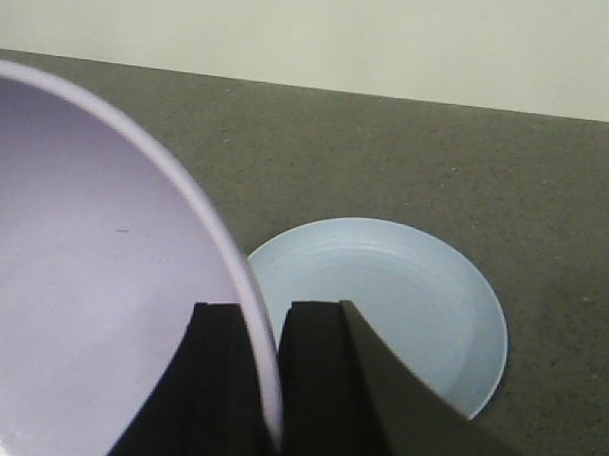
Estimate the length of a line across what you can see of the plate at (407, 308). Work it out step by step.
Actual size ≈ 21.2 cm
Edge pixels: (258, 248), (506, 349)
Size in pixels = √((506 - 258)² + (349 - 248)²) = 268 px
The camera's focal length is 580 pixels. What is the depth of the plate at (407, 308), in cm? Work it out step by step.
Depth = focal length · actual size / size in pixels = 580 · 21.2 / 268 = 45.9 cm
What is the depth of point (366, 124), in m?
0.722
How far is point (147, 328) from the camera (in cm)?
15.3
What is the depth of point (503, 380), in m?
0.435
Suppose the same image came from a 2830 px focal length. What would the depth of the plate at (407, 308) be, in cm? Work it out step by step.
Depth = focal length · actual size / size in pixels = 2830 · 21.2 / 268 = 223.9 cm
